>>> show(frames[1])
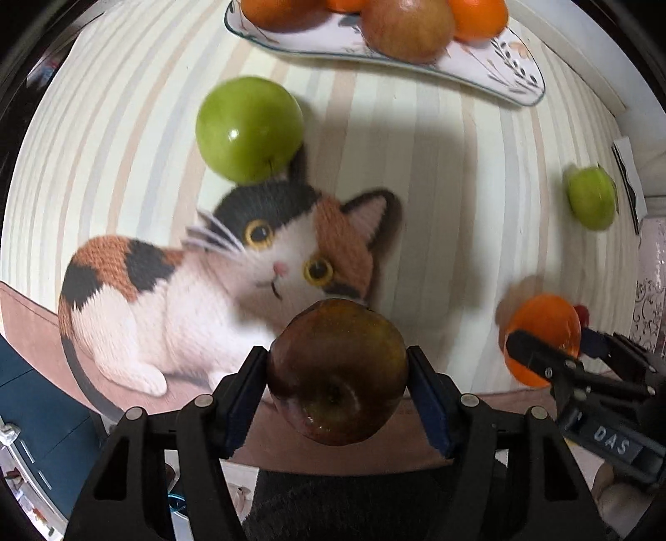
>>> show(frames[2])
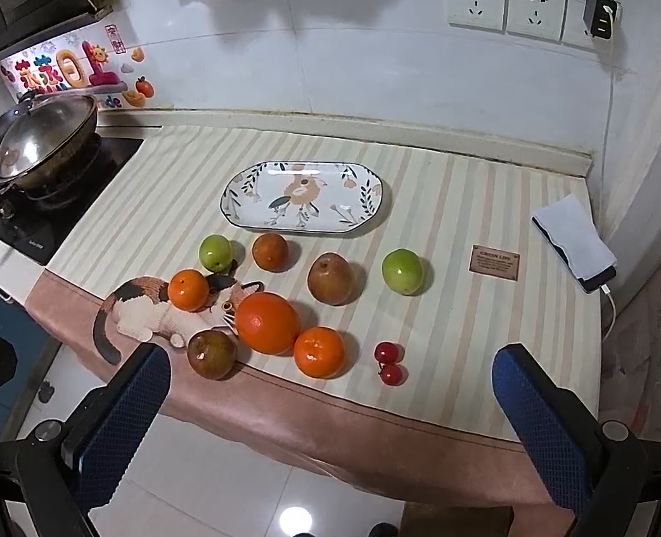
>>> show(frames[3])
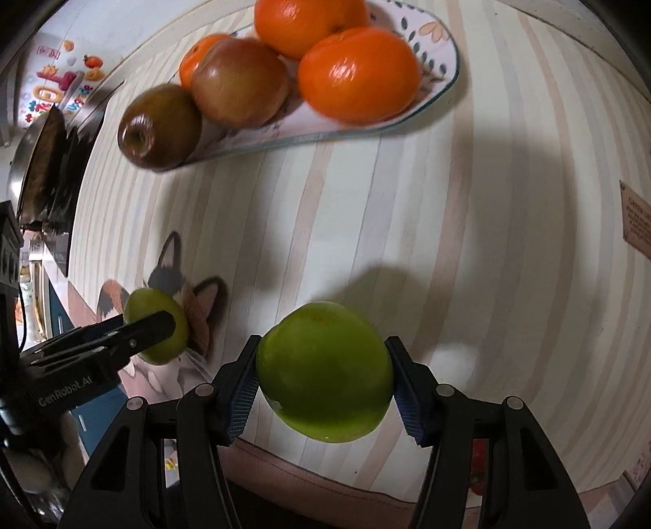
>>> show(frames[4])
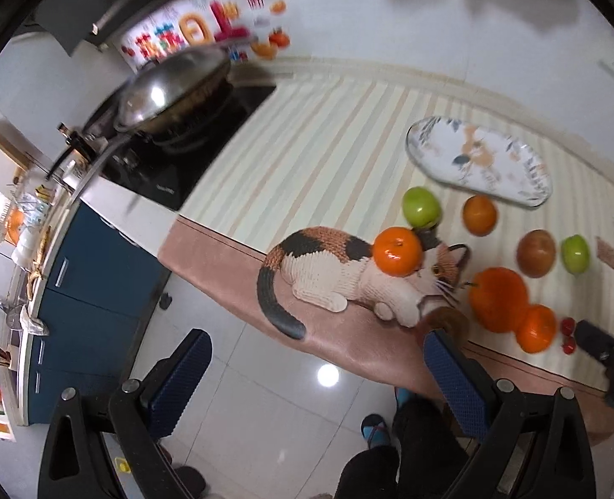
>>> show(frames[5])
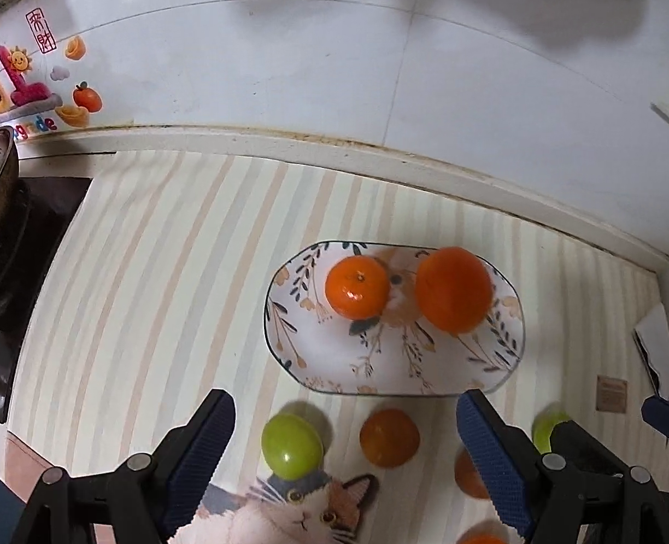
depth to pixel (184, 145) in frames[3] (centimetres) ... 13.0
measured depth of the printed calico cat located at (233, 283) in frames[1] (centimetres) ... 13.7
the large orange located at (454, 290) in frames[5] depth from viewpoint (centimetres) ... 28.8
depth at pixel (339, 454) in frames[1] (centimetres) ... 15.3
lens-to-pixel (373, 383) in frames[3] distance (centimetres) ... 8.5
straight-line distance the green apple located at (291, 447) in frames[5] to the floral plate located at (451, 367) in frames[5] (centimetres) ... 17.9
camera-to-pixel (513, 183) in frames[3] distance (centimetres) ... 10.8
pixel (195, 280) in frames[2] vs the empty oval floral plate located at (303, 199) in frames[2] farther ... empty oval floral plate located at (303, 199) in frames[2]
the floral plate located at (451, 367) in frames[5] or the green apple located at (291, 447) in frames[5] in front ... green apple
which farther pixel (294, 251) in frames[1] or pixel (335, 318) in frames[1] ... pixel (294, 251) in frames[1]
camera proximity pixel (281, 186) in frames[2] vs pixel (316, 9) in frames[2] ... pixel (316, 9) in frames[2]
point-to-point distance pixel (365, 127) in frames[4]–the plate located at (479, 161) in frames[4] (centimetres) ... 21.8
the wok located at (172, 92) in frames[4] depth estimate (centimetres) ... 38.8
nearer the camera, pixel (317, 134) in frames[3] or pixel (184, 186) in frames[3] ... pixel (317, 134) in frames[3]
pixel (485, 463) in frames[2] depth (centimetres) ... 39.0
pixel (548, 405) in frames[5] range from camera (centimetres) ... 31.3
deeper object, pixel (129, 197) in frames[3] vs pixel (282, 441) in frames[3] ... pixel (129, 197) in frames[3]
